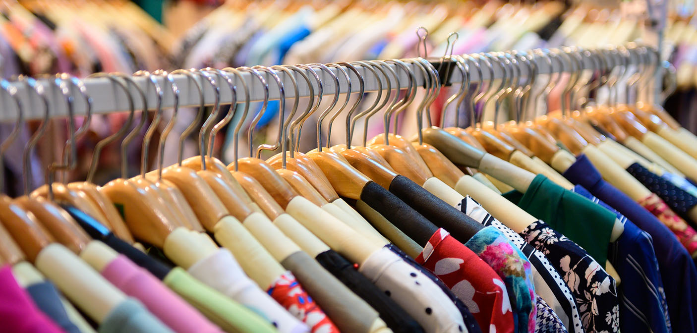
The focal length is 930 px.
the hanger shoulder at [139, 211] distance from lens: 102.5 cm
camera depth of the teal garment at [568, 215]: 126.2 cm
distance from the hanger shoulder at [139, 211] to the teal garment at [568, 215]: 58.1 cm
